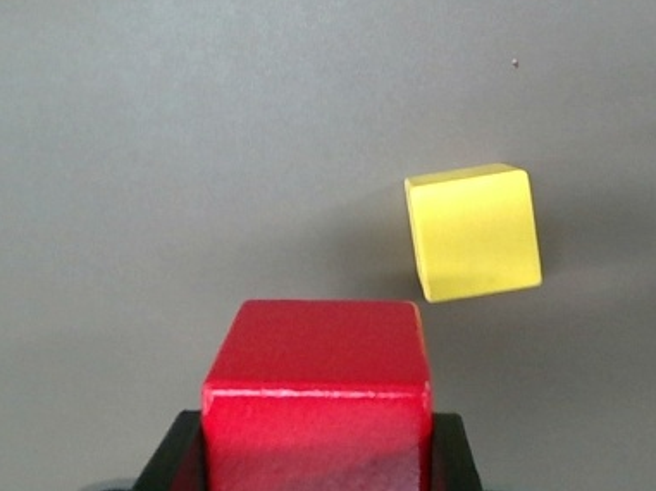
Question: What's the depth of the yellow block near (x=474, y=228) in this frame? Give it in inches.
Answer: That's 10.7 inches.

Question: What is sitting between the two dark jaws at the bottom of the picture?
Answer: A red block is between the two dark jaws.

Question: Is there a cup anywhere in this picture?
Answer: No, there's no cup.

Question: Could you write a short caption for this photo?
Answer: A gripper holds a red block near a yellow block on a plain grey surface.

